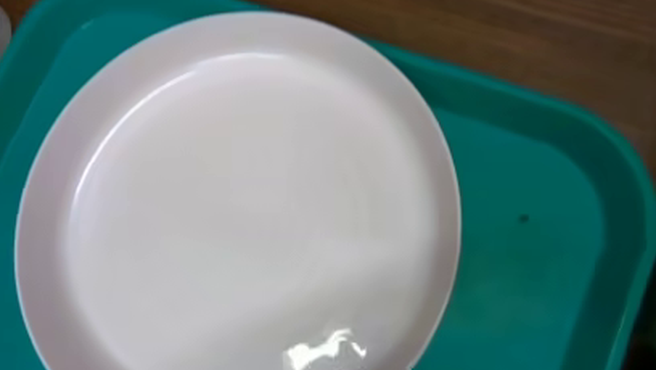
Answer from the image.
closest between the round whitish-pink plate near [229, 229] and the surface at [627, 341] ... the surface at [627, 341]
the surface at [357, 129] camera distance ... 9.0 inches
lens-to-surface at [180, 185] distance ... 9.3 inches
the surface at [323, 118] depth ... 9.2 inches
direct distance the round whitish-pink plate near [229, 229]–the surface at [497, 127] ... 5.0 inches
camera depth of the surface at [69, 271] ... 8.9 inches
camera depth of the surface at [497, 127] ... 9.1 inches
